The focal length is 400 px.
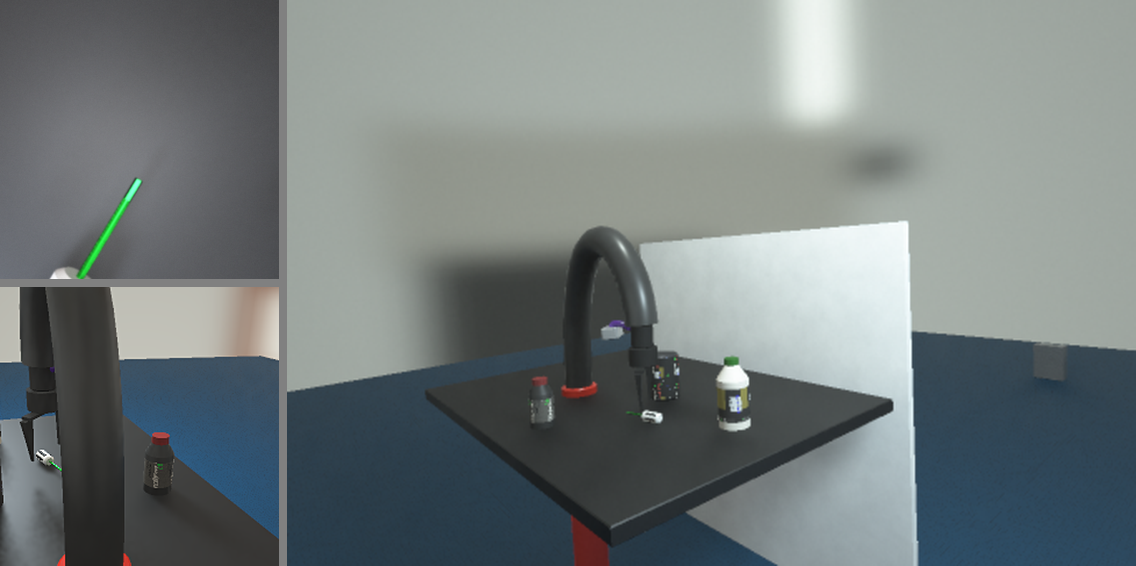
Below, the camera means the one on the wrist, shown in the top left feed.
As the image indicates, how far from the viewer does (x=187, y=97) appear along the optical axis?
0.590 feet

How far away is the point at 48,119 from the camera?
17.7 cm

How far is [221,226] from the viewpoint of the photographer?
181mm

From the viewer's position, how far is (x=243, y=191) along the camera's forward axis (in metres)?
0.181

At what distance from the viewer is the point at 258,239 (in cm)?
18.2

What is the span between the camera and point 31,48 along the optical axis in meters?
0.176

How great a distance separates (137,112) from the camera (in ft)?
0.586

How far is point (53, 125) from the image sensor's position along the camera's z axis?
0.177 meters

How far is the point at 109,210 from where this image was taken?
178 mm
